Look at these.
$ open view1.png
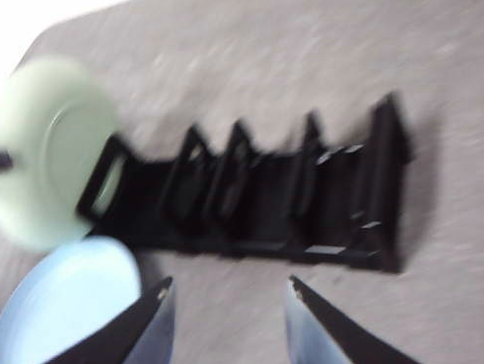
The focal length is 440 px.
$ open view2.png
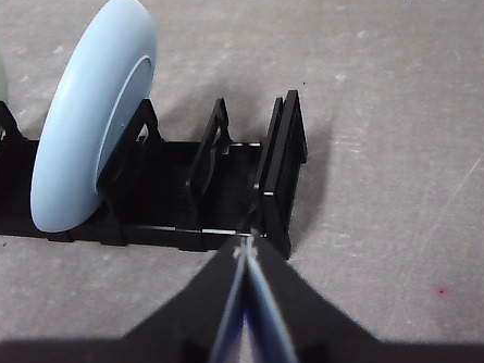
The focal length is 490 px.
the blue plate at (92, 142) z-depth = 0.33 m.
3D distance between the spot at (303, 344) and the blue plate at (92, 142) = 0.28 m.
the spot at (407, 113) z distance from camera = 0.47 m.
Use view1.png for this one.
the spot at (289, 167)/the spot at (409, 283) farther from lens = The spot at (289, 167).
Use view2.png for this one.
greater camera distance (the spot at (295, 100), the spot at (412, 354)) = The spot at (295, 100).
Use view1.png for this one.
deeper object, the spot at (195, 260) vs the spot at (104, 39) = The spot at (104, 39).
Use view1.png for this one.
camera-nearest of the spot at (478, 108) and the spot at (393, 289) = The spot at (393, 289).
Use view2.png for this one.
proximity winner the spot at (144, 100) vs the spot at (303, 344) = The spot at (303, 344).
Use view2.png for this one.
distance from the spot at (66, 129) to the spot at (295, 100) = 0.19 m.
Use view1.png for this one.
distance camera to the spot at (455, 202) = 0.36 m.
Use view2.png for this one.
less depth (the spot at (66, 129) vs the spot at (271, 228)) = The spot at (66, 129).
